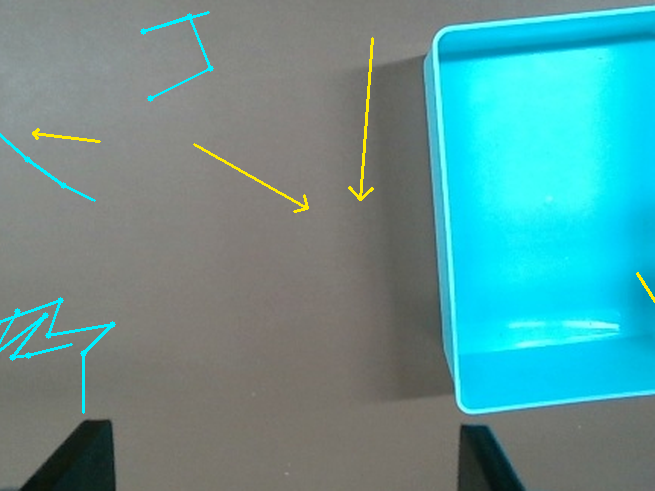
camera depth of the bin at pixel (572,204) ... 22.6 in
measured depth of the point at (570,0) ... 20.9 in
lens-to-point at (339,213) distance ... 22.6 in
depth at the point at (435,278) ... 23.2 in
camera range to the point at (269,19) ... 21.0 in
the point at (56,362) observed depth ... 23.8 in
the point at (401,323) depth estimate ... 23.6 in
